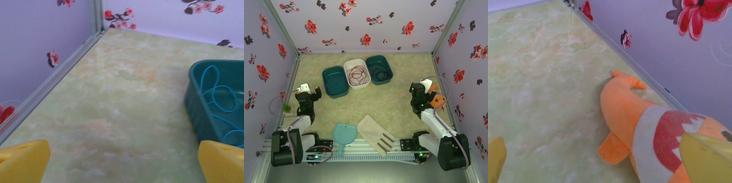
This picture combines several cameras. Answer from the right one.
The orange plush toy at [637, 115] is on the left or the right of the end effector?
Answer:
right
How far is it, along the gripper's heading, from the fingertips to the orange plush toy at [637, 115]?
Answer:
8.9 cm
